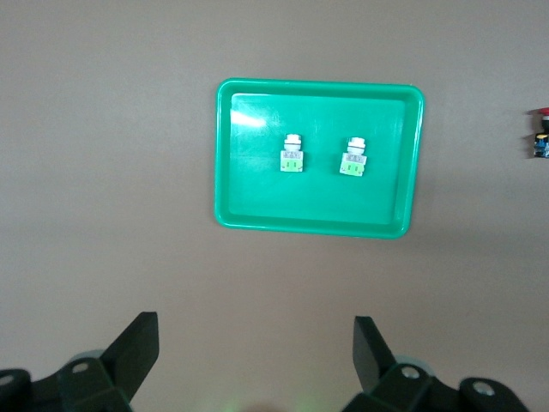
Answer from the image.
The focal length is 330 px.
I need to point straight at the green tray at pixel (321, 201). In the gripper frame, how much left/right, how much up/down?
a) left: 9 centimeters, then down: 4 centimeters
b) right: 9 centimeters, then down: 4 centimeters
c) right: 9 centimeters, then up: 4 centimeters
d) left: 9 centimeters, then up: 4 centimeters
c) right: 9 centimeters, then up: 4 centimeters
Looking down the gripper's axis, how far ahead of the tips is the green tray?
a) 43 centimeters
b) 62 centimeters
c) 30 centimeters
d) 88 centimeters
a) 43 centimeters
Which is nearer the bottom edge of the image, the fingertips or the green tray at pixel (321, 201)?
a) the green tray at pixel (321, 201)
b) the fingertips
b) the fingertips
